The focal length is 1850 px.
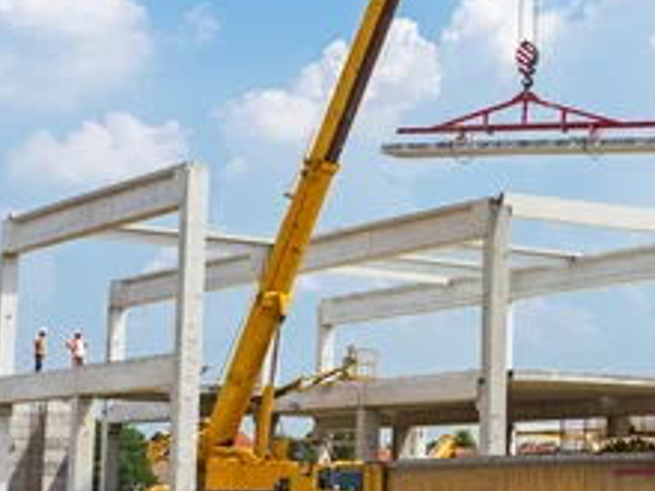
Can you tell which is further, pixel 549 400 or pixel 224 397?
pixel 549 400

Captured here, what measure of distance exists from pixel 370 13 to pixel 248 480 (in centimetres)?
1105

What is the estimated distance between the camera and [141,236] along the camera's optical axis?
50.8 meters

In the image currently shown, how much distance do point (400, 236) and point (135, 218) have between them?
6600mm

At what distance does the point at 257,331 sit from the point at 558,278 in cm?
1351

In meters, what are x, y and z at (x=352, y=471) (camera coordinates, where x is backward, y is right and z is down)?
(-42.46, 0.59, 5.13)

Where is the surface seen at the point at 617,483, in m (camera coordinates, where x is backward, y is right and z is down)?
(-28.62, 4.49, 3.71)

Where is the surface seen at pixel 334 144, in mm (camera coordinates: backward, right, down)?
(-40051, 164, -2174)

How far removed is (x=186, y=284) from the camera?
131 feet

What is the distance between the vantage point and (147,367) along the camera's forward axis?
4266 centimetres

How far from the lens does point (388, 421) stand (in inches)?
2334

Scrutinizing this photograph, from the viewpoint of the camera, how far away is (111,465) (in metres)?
61.5

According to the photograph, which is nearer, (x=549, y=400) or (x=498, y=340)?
(x=498, y=340)

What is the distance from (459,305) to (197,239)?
18.0 metres

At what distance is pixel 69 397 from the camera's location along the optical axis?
158 ft

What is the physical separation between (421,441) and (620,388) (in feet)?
80.3

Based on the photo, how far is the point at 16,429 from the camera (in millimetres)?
58250

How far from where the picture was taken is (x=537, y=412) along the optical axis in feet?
182

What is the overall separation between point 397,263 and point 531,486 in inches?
900

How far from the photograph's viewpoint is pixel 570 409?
5228cm
